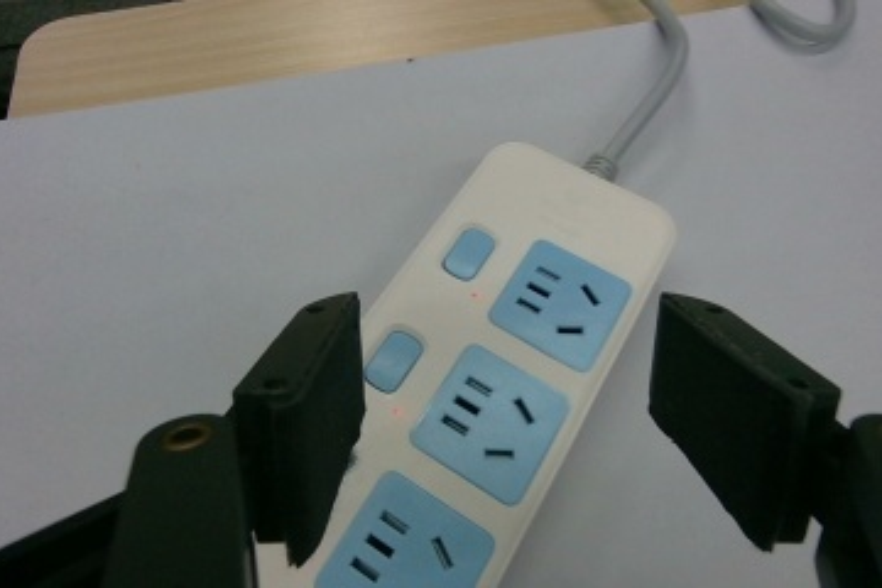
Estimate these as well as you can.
Camera distance of the small blue switch at [395, 358]? Give it in millimeters.
153 mm
Camera distance of the white power strip at [503, 314]? Give it in millimeters.
159 mm
How long is the small blue switch at [395, 358] from one end to the other? Give it in millimeters.
18 mm
